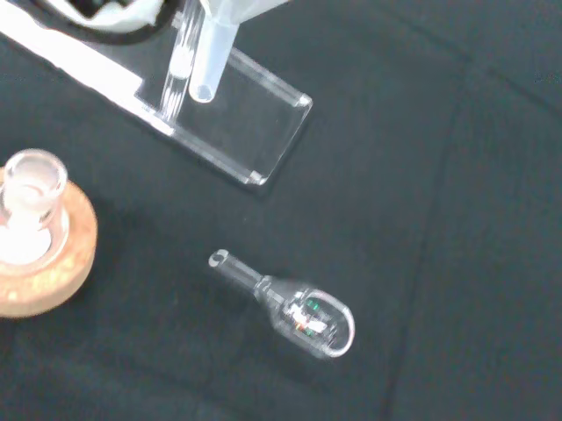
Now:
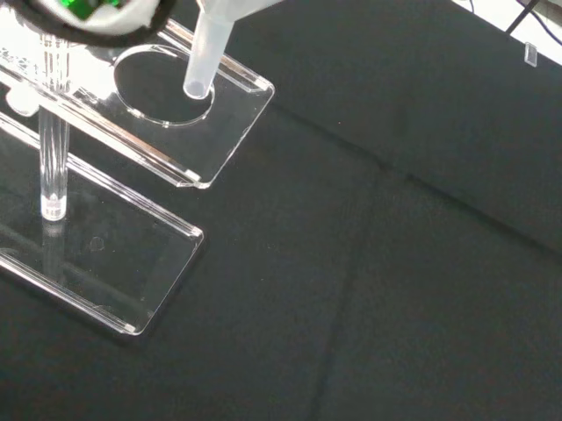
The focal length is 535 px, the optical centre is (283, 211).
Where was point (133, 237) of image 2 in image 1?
[247, 103]
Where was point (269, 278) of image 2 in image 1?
[369, 149]
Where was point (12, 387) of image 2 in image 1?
[159, 217]
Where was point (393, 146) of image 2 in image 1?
[474, 42]
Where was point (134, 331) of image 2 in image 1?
[257, 182]
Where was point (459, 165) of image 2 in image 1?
[536, 64]
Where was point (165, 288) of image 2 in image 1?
[280, 149]
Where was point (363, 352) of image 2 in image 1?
[459, 219]
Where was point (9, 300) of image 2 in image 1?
[148, 146]
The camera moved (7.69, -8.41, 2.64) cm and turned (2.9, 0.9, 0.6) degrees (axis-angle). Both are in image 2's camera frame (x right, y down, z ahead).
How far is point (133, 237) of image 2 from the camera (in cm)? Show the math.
Match in image 1: (247, 103)
Lens distortion: small
Without the rotation = (247, 103) rotated by (-2.9, -0.9, -0.6) degrees = (238, 131)
Parallax in y = 131 - 237 = -106 px
Pixels from centre = 131 - 211 = -80 px
Depth = (focal length * move down - pixels from centre * move ahead) / parallax = (535 * (-8.41) - (-80) * 2.64) / (-106) = (-4499.35 - (-211.2)) / (-106) = -4288.15 / (-106) = 40.5 cm
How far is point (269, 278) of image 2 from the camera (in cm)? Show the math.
Match in image 1: (369, 149)
Lens distortion: small
Without the rotation = (369, 149) rotated by (-2.9, -0.9, -0.6) degrees = (360, 176)
Parallax in y = 176 - 278 = -102 px
Pixels from centre = 176 - 211 = -35 px
Depth = (focal length * move down - pixels from centre * move ahead) / parallax = (535 * (-8.41) - (-35) * 2.64) / (-102) = (-4499.35 - (-92.4)) / (-102) = -4406.95 / (-102) = 43.2 cm
